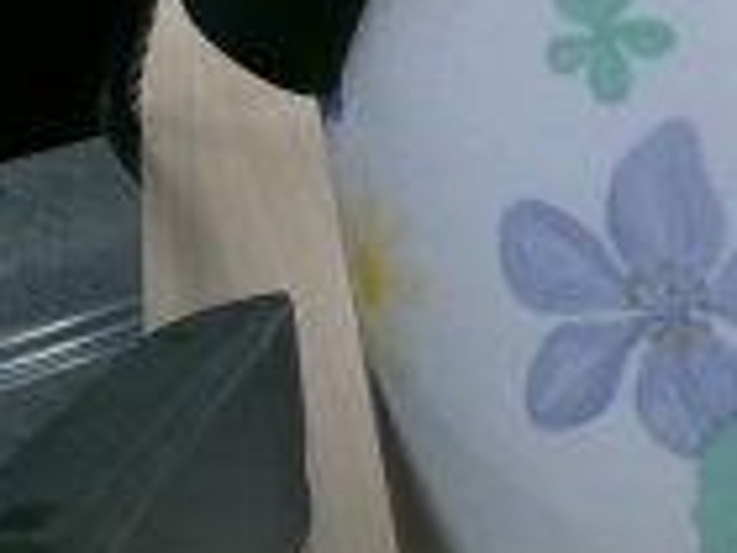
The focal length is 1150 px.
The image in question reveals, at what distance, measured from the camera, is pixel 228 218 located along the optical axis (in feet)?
1.018

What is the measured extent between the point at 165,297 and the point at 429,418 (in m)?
0.203

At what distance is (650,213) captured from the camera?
0.084 m

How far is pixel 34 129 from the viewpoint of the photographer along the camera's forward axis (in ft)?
4.921

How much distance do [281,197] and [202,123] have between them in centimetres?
5.2

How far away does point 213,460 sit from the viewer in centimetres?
8.3

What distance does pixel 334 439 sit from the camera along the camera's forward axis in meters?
0.240

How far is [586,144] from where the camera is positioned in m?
0.085

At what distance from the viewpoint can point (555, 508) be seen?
0.089m

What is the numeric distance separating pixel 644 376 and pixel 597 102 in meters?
0.021

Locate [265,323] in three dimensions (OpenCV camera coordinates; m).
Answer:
(-0.008, 0.004, 0.096)

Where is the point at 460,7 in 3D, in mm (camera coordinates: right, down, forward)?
(7, -20, 88)

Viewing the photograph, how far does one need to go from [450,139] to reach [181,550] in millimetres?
36

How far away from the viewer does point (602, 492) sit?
87 millimetres

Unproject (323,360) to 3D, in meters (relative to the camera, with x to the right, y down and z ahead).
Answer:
(-0.009, 0.018, 0.260)

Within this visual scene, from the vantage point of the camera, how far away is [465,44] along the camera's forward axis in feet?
0.290
